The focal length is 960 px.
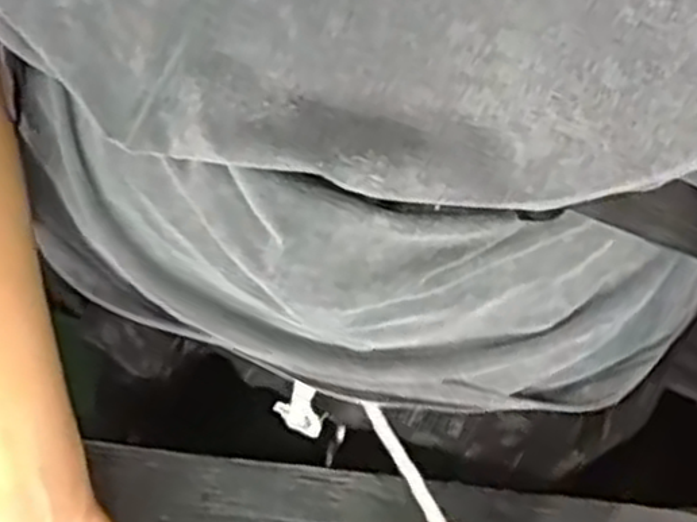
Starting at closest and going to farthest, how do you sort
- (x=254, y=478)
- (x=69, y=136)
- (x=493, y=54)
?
(x=493, y=54) → (x=69, y=136) → (x=254, y=478)

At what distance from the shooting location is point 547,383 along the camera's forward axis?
0.444m

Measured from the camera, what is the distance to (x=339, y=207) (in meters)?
0.340

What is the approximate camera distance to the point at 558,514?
0.542 m

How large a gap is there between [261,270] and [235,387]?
0.879 metres

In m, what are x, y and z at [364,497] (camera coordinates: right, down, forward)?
(0.008, 0.131, 0.538)

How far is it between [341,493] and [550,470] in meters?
0.123

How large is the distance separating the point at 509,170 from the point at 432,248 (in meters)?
0.065

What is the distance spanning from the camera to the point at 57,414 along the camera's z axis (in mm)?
379

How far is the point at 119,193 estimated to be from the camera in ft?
1.297

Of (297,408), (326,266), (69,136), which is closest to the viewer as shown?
(326,266)

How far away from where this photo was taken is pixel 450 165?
29.9 centimetres

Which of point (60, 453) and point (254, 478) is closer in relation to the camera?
point (60, 453)

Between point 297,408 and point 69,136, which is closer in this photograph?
point 69,136

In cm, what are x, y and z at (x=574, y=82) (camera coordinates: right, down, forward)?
(6.3, -5.0, 27.5)

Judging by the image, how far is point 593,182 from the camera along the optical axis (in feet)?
0.938

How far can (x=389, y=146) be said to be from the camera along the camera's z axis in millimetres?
302

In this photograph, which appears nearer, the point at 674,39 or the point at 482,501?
the point at 674,39

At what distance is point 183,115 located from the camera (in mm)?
333

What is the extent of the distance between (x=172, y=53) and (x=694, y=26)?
163 mm

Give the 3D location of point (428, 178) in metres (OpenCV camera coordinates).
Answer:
(0.024, -0.025, 0.299)

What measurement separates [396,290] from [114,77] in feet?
0.415

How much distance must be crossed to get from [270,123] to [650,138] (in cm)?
11.9
